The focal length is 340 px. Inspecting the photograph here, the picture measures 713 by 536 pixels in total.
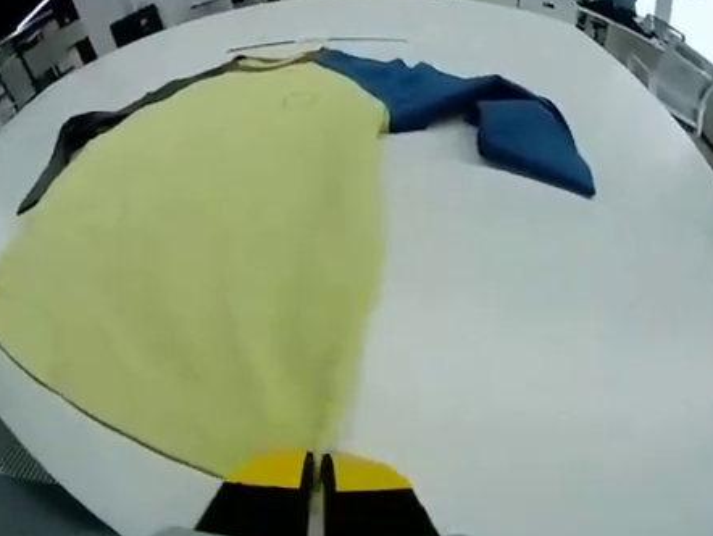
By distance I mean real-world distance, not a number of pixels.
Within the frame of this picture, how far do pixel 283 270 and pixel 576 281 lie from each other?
0.515ft

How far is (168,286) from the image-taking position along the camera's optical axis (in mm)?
166

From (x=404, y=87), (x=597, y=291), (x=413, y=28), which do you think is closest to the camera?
(x=597, y=291)

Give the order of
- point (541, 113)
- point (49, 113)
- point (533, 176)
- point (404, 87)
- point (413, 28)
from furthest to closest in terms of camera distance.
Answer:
point (49, 113)
point (413, 28)
point (404, 87)
point (541, 113)
point (533, 176)

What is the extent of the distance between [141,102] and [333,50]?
26.3cm

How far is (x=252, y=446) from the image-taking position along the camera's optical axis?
0.384 feet

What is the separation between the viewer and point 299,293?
15.9 centimetres

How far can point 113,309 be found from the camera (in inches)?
6.25

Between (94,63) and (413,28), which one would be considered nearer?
(413,28)

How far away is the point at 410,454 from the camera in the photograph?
114 mm

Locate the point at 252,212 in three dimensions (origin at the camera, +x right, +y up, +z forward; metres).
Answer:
(-0.062, 0.034, 0.195)

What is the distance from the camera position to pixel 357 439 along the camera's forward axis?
11.9cm

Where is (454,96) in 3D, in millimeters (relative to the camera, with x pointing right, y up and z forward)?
(82, 139, 243)

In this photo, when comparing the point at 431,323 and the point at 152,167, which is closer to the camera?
the point at 431,323

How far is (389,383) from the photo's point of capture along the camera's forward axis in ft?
0.434

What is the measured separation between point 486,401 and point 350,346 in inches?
2.45

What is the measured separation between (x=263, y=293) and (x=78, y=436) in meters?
0.129

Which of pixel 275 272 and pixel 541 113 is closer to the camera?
pixel 275 272

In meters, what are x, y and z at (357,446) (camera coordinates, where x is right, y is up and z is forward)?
(0.002, -0.067, 0.117)

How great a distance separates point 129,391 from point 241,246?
0.323 ft

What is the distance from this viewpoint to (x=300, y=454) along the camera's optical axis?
98mm

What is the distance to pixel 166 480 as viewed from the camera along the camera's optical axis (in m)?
0.106

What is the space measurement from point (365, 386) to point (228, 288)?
3.32 inches
